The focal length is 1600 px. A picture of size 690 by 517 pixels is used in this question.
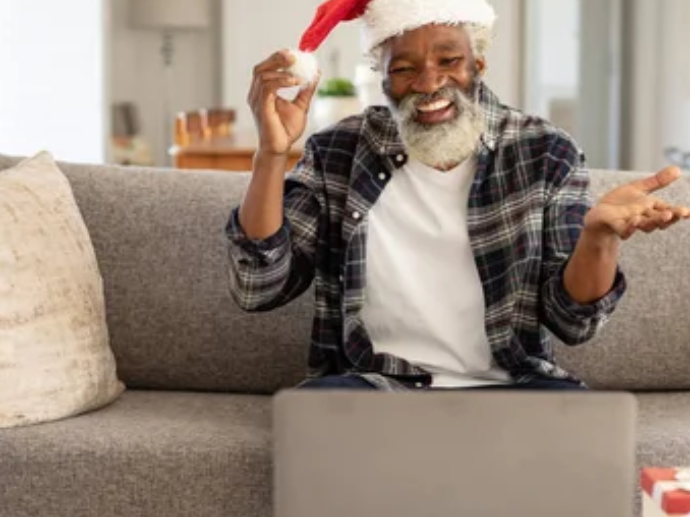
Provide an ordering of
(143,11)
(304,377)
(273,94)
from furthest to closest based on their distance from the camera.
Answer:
1. (143,11)
2. (304,377)
3. (273,94)

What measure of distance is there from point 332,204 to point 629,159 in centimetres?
877

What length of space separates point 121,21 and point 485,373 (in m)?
8.12

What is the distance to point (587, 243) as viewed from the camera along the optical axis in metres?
2.16

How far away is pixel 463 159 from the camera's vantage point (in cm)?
251

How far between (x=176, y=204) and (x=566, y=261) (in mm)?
798

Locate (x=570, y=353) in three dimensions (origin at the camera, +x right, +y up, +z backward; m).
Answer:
(0.40, -0.17, -2.81)

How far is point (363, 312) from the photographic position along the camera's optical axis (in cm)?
248

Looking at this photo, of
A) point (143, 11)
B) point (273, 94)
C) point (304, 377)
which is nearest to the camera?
point (273, 94)

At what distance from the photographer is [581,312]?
231 centimetres

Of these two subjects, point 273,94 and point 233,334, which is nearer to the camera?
point 273,94

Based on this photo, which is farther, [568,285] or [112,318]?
[112,318]

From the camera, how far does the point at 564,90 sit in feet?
38.3

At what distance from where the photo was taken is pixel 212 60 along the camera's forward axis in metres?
10.3

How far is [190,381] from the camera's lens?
2.85 meters

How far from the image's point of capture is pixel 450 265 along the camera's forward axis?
8.10 ft

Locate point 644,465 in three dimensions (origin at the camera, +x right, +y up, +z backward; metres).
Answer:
(0.45, -0.31, -2.38)

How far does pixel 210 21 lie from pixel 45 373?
789 cm

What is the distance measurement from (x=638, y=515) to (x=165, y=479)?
703 mm

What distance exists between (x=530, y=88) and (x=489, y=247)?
9.53 metres

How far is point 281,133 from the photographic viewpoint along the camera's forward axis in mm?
2246

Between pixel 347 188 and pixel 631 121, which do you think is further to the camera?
pixel 631 121

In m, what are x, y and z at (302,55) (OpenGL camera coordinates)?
(-0.06, 0.28, -2.23)
